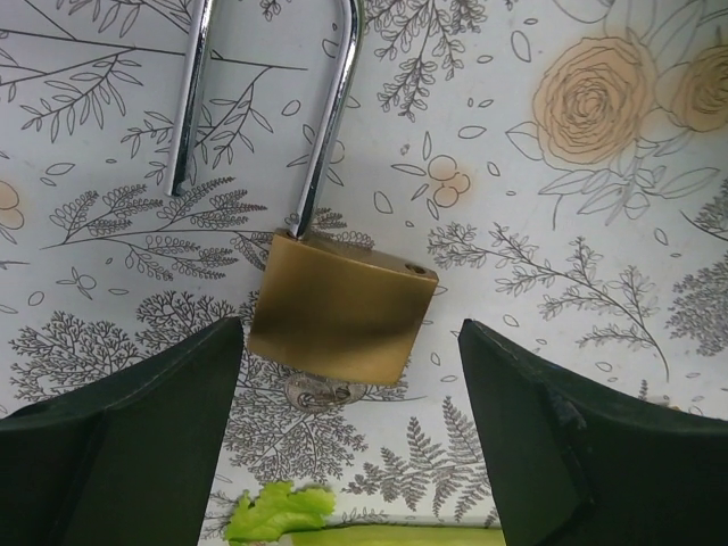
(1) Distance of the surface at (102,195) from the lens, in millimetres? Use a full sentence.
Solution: Measured from the camera, the surface at (102,195) is 143 millimetres away.
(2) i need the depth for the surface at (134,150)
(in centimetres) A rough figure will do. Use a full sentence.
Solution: The surface at (134,150) appears at a camera distance of 14 centimetres.
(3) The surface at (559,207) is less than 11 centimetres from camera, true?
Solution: No.
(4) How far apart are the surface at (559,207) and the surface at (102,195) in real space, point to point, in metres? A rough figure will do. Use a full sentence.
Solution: The actual distance between the surface at (559,207) and the surface at (102,195) is close to 0.15 metres.
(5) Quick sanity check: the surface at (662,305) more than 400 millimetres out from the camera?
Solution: No.
